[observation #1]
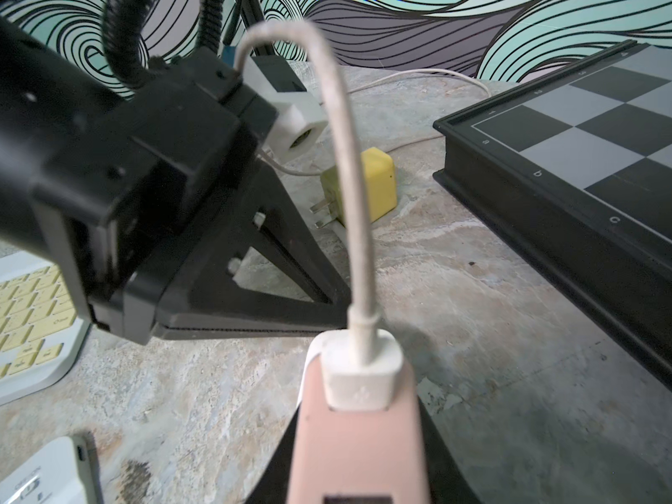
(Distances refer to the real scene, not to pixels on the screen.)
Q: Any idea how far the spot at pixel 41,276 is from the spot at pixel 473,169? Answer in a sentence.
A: A straight line from the spot at pixel 41,276 to the spot at pixel 473,169 would be 338 millimetres long.
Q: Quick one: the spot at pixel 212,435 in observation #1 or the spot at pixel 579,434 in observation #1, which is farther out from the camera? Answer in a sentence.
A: Depth comparison of the spot at pixel 579,434 in observation #1 and the spot at pixel 212,435 in observation #1: the farther is the spot at pixel 212,435 in observation #1.
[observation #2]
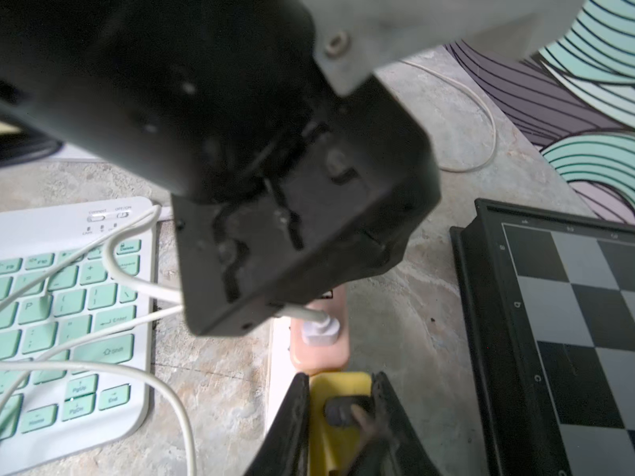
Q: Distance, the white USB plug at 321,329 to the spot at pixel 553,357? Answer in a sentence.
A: A straight line from the white USB plug at 321,329 to the spot at pixel 553,357 would be 151 millimetres long.
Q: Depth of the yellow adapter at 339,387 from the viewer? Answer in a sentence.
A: From where the picture was taken, the yellow adapter at 339,387 is about 83 millimetres away.
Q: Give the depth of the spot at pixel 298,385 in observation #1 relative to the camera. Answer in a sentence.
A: The picture puts the spot at pixel 298,385 in observation #1 at a depth of 141 millimetres.
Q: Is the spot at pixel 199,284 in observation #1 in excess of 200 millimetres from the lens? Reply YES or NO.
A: NO
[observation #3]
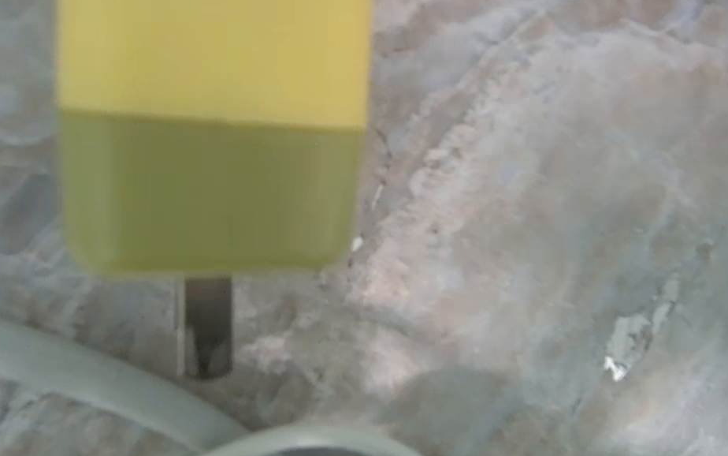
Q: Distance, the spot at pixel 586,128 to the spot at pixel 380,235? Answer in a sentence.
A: A string stretched from the spot at pixel 586,128 to the spot at pixel 380,235 would measure 49 millimetres.
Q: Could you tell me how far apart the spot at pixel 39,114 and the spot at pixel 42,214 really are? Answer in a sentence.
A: The spot at pixel 39,114 and the spot at pixel 42,214 sit about 14 millimetres from each other.
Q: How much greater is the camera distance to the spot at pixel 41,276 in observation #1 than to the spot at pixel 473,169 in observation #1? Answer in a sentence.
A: From the viewpoint, the spot at pixel 41,276 in observation #1 is farther than the spot at pixel 473,169 in observation #1 by approximately 77 millimetres.
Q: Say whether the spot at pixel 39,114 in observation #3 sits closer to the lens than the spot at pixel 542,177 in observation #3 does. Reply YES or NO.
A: YES
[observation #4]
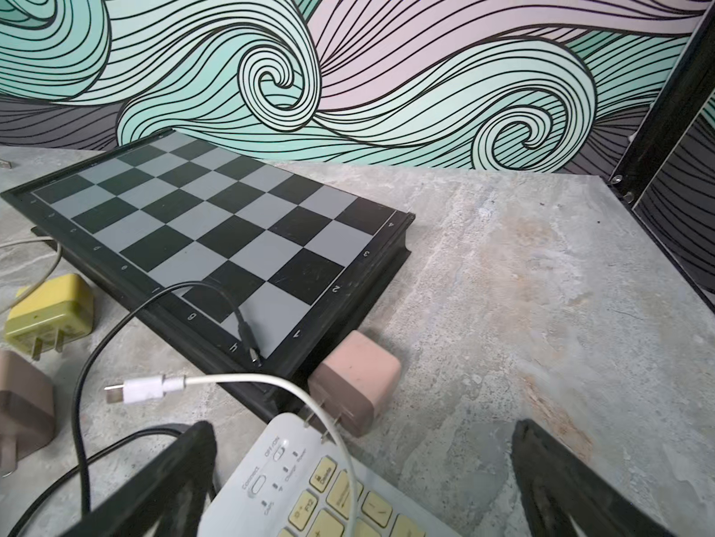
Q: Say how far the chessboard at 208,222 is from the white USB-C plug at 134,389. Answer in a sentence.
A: As the crow flies, the chessboard at 208,222 to the white USB-C plug at 134,389 is 149 millimetres.
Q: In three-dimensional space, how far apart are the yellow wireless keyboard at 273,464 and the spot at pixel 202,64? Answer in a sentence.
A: distance from the yellow wireless keyboard at 273,464 to the spot at pixel 202,64 is roughly 450 millimetres
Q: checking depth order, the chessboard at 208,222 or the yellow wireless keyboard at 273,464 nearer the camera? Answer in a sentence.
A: In this photo, of the chessboard at 208,222 and the yellow wireless keyboard at 273,464, the one closer to the camera is the yellow wireless keyboard.
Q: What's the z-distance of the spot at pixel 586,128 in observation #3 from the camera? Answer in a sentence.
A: The estimated depth of the spot at pixel 586,128 in observation #3 from the camera is 110 millimetres.
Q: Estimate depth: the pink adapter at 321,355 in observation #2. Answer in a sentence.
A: The pink adapter at 321,355 in observation #2 has a depth from the camera of 101 millimetres.
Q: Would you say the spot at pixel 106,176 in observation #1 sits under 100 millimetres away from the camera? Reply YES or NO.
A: YES
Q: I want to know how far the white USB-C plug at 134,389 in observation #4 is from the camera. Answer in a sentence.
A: As far as I can tell, the white USB-C plug at 134,389 in observation #4 is 138 millimetres from the camera.
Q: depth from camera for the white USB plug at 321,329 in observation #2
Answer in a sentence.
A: From the lens, the white USB plug at 321,329 in observation #2 is about 96 millimetres away.
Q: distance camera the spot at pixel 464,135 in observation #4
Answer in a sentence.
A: The z-distance from the camera to the spot at pixel 464,135 in observation #4 is 414 millimetres.
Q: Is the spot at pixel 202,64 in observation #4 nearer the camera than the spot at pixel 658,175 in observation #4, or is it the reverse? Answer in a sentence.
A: Between the spot at pixel 202,64 in observation #4 and the spot at pixel 658,175 in observation #4, the one that comes first in depth is the spot at pixel 658,175 in observation #4.
